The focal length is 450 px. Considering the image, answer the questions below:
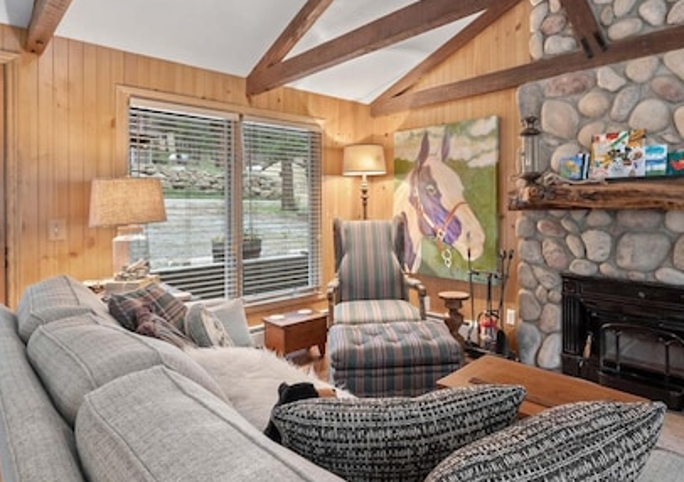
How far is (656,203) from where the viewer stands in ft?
7.92

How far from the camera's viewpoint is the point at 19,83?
2.84 m

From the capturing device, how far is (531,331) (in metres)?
3.21

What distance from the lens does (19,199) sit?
2872 millimetres

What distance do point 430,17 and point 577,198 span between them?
1432 mm

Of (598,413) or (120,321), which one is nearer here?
(598,413)

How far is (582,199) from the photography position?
2708 millimetres

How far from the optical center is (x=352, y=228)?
11.7 feet

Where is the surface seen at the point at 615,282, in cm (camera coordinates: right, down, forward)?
(176, 26, 273)

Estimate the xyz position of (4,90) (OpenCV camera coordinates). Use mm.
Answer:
(-1981, -900, 2827)

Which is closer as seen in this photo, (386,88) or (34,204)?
(34,204)

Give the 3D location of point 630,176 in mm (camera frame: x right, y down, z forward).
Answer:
(1805, -405, 2620)

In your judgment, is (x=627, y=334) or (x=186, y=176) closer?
(x=627, y=334)

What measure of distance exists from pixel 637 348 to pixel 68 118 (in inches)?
155

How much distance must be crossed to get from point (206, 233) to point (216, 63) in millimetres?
1325

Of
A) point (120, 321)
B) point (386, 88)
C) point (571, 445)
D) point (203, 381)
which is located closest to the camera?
point (571, 445)

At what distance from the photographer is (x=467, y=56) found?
373cm

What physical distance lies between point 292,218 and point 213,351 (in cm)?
231

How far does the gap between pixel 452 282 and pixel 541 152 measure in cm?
139

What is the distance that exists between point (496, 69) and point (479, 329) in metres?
2.09

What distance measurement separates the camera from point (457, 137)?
3.77m

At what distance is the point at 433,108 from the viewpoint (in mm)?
4023

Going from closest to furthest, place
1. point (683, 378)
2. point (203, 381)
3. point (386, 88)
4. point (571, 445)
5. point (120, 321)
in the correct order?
1. point (571, 445)
2. point (203, 381)
3. point (120, 321)
4. point (683, 378)
5. point (386, 88)
